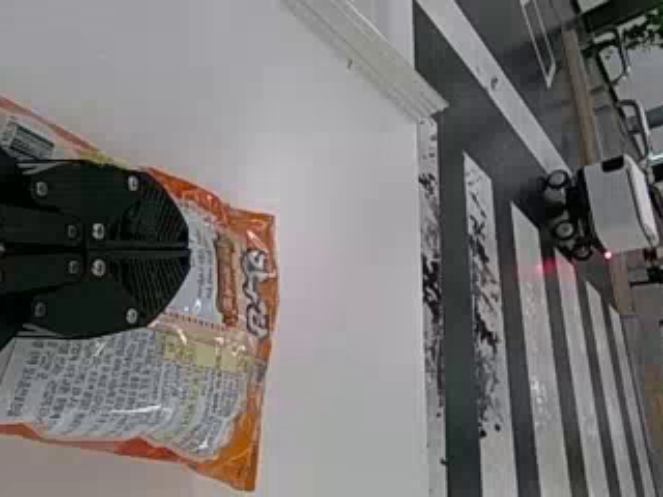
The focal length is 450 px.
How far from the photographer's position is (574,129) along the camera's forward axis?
607.4cm

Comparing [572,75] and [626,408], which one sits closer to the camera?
[626,408]

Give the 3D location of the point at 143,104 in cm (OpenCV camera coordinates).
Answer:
(-12.5, -9.6, 29.7)

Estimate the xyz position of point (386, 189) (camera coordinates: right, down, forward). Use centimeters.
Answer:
(6.2, -6.6, 50.7)

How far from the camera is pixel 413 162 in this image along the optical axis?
0.57 metres

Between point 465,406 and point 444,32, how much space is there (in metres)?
2.39

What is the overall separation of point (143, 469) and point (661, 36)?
860.7 centimetres

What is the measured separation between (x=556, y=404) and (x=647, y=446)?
2964mm

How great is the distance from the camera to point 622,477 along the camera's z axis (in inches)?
152.23

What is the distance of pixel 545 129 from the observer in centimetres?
467.0

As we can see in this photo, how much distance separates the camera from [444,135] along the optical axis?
261.0 centimetres

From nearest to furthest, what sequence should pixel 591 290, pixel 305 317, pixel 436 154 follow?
pixel 305 317 → pixel 436 154 → pixel 591 290

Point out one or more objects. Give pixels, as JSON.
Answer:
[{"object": "bag", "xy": [127, 390]}]

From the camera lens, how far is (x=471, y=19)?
3.58 metres

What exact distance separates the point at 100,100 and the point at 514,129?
4.02m

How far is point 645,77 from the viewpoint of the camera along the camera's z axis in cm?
1074.5

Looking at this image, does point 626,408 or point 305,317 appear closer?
point 305,317

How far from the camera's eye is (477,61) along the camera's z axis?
11.241ft
